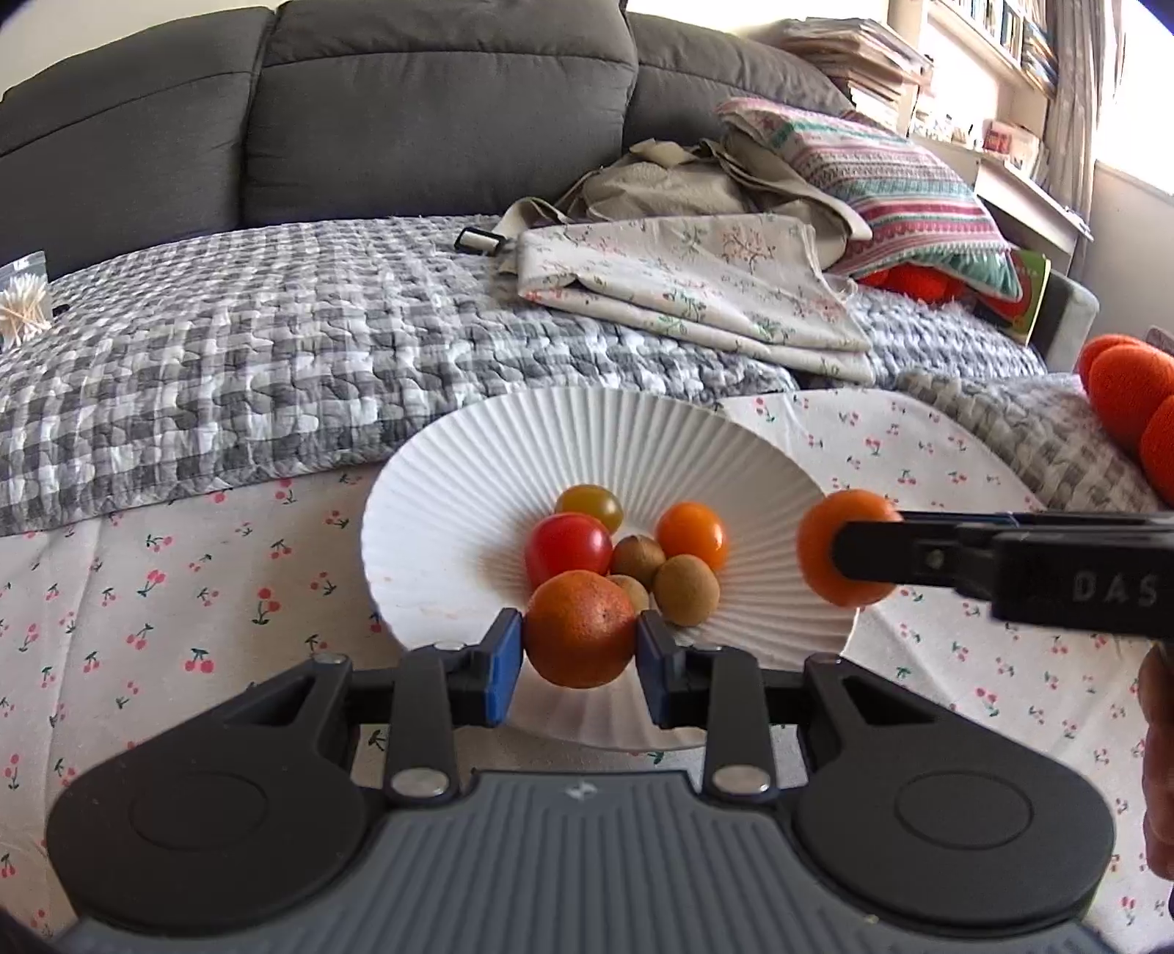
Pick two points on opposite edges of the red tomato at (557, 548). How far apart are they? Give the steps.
Physical span ~ 3.7 cm
Edge pixels: (524, 555), (610, 537)
Span in pixels = sqrt((610 - 524)**2 + (555 - 537)**2) = 88 px
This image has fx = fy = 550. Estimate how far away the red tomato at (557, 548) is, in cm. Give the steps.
Depth = focal length * physical span / span in pixels = 550 * 3.7 / 88 = 23.1 cm
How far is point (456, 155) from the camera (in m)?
0.63
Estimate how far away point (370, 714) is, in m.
0.09
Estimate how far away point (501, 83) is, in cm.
62.0
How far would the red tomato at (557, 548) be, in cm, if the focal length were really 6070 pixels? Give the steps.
Depth = focal length * physical span / span in pixels = 6070 * 3.7 / 88 = 255.2 cm
